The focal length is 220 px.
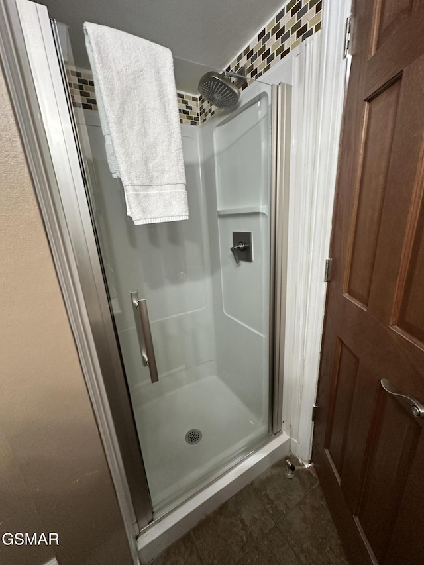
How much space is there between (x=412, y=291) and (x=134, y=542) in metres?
1.34

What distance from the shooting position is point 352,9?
655 millimetres

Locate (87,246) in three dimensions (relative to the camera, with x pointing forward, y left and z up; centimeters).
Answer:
(64, 37, 11)

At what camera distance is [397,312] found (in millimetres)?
582

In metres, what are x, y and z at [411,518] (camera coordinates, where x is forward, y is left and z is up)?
(0.56, -0.52, -0.61)

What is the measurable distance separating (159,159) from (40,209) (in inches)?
17.5

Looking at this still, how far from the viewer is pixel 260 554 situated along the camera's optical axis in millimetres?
894

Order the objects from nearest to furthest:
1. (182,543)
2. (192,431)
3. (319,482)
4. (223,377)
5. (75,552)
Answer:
(75,552), (182,543), (319,482), (192,431), (223,377)

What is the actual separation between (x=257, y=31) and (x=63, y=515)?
6.59ft

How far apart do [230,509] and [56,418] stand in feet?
3.22

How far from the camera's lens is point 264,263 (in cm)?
118

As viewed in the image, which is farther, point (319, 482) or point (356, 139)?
point (319, 482)

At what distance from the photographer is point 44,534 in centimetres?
68

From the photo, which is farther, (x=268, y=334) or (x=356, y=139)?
(x=268, y=334)

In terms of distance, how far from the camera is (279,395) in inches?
49.1

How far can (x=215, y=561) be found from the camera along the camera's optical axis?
34.8 inches

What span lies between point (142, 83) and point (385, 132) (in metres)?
0.75

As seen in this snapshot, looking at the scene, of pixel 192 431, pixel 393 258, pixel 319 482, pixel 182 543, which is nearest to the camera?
pixel 393 258

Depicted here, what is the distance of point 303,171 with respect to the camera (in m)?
0.89

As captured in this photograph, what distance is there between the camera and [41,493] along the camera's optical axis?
2.08ft

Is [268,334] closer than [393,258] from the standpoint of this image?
No

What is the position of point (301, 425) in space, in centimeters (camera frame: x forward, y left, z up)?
(117, -48, -77)

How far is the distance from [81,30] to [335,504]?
1950 mm
